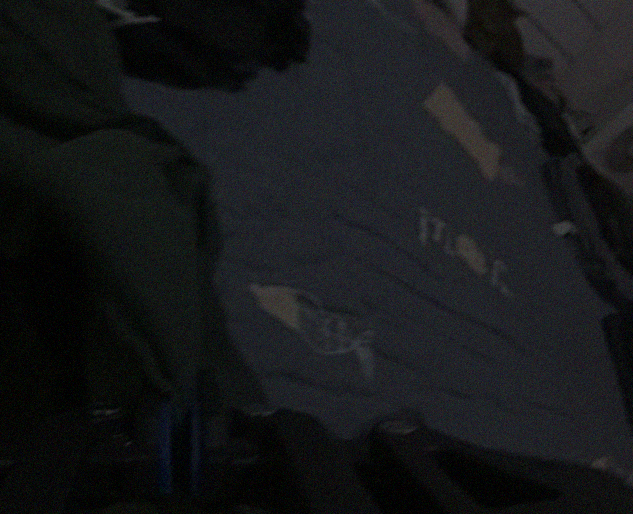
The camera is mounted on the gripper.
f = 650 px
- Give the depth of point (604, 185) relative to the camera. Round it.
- Along the camera's viewing axis, point (604, 185) is 50 in out.
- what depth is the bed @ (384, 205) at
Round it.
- From the viewpoint of this photo, the bed @ (384, 205) is 30 in away.
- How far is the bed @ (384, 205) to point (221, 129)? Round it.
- Going straight from the bed @ (384, 205) to point (221, 129) covers 9 in.
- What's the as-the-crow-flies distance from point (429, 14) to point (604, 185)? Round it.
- A straight line from point (429, 14) to point (604, 185) would be 25 in long.
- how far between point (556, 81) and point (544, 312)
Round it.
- The segment joining point (556, 81) and point (544, 312) has a length of 62 in.
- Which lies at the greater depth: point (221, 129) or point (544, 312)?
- In this photo, of point (221, 129) and point (544, 312), the more distant one is point (544, 312).
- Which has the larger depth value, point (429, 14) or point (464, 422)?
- As for point (429, 14) and point (464, 422), the farther away is point (429, 14).
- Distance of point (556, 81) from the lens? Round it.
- The estimated depth of point (556, 81) from the camera is 88 in.
